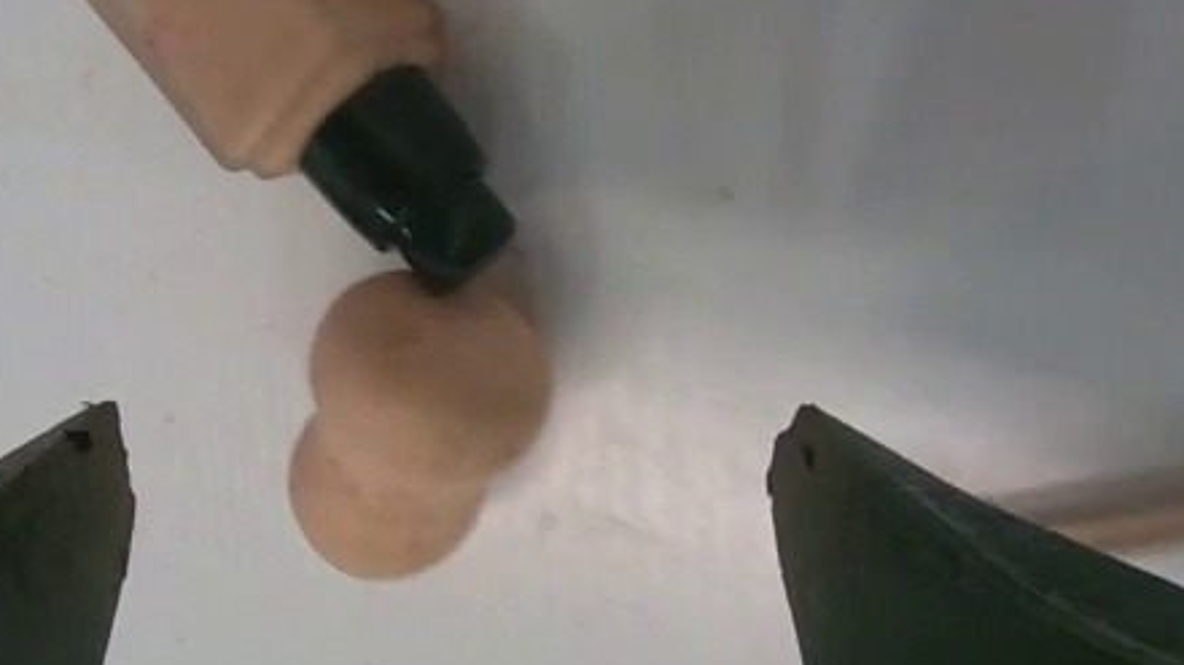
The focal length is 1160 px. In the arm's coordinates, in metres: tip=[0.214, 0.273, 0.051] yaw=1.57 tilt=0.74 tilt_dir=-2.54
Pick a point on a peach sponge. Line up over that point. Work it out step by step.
Peach sponge: pixel (418, 418)
Spot straight below the gripper: (557, 345)
Offset right in the image ≈ -0.013 m
Offset up in the image ≈ -0.007 m
Image right, in the arm's axes = (cos(yaw), sin(yaw)) = (cos(1.57), sin(1.57)) = (0.001, 1.000)
Image up, in the arm's axes = (-sin(yaw), cos(yaw)) = (-1.000, 0.001)
Move = offset right × image right + offset up × image up = -0.013 × (0.001, 1.000) + (-0.007) × (-1.000, 0.001) = (0.007, -0.013) m
Goal = tip + move = (0.214, 0.273) + (0.007, -0.013) = (0.221, 0.260) m
Distance to move = √(0.007² + (-0.013)²) = 0.015 m
Lined up already (within 0.02 m)? 0.015 < 0.02, so yes
